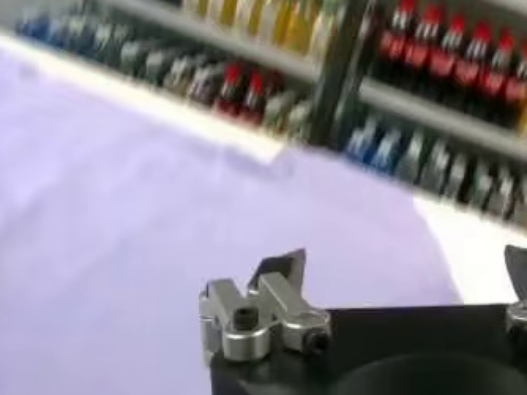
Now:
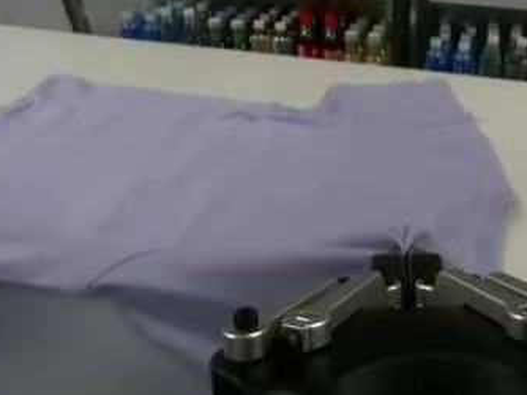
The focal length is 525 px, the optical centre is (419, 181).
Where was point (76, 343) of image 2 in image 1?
out of view
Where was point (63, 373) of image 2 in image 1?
out of view
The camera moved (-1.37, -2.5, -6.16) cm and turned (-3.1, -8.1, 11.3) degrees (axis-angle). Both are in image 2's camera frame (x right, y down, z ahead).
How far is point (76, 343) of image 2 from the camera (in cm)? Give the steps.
Same point in image 1: out of view, so can't triangulate
Depth by eye ≈ 33.1 cm
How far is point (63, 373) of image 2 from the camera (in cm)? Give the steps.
Same point in image 1: out of view, so can't triangulate
Depth by eye ≈ 31.2 cm
